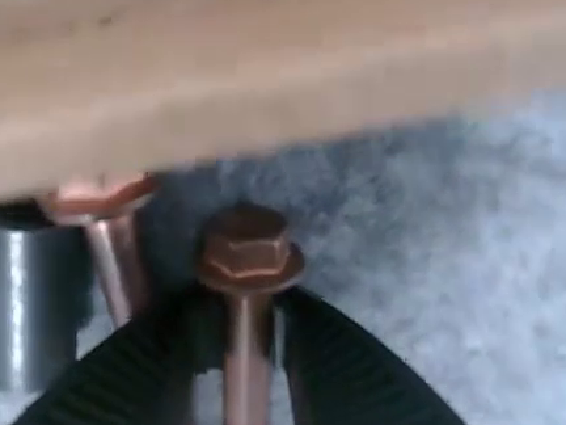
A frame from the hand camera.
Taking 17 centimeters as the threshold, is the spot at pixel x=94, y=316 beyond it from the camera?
Nope.
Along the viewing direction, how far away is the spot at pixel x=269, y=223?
Approximately 10 centimeters.
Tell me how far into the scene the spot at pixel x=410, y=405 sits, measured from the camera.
Approximately 9 centimeters.
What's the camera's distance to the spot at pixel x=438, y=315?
Approximately 13 centimeters.
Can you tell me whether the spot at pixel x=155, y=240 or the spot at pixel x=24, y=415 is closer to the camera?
The spot at pixel x=24, y=415.
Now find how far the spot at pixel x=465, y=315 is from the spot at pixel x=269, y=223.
Approximately 5 centimeters.
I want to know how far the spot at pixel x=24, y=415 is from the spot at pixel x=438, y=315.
Approximately 8 centimeters.
